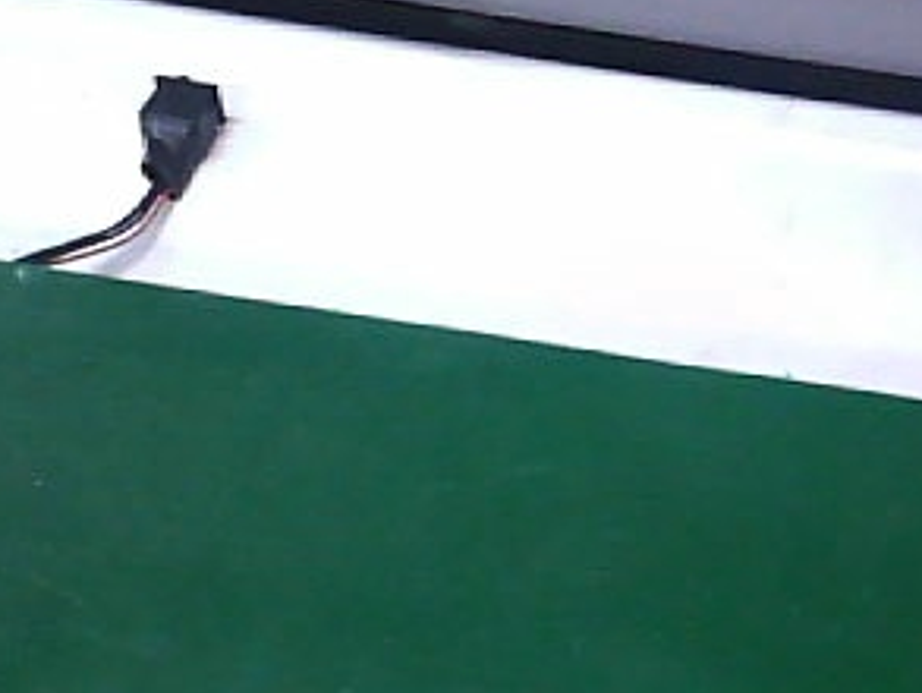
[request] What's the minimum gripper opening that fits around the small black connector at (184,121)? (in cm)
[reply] 2.3 cm
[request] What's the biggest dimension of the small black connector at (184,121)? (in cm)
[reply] 3.5 cm
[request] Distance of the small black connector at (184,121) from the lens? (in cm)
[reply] 48.1 cm
